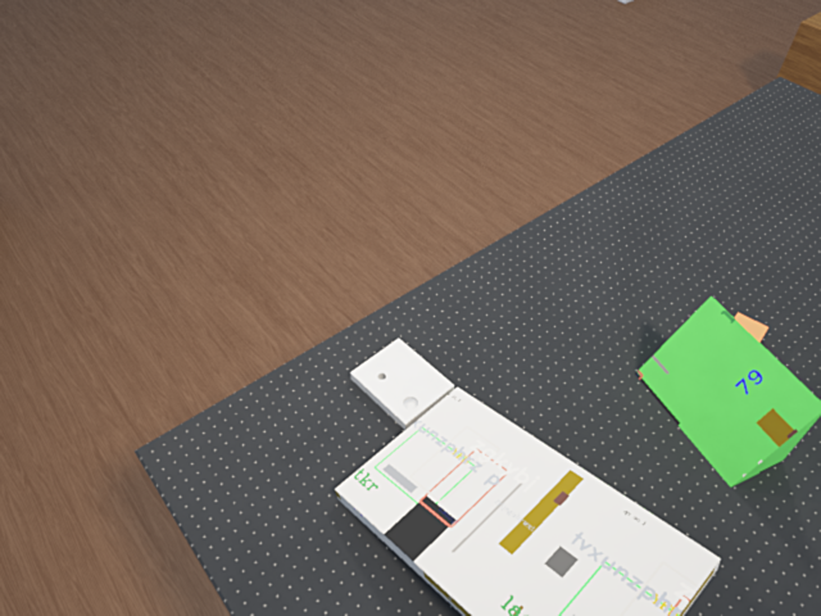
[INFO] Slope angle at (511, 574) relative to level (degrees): 11
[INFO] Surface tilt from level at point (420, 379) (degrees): 0
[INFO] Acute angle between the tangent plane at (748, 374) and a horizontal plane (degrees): 55
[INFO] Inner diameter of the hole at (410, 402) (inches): 0.5
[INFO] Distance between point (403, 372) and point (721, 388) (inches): 9.6
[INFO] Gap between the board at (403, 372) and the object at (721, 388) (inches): 6.0
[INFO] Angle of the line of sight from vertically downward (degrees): 42
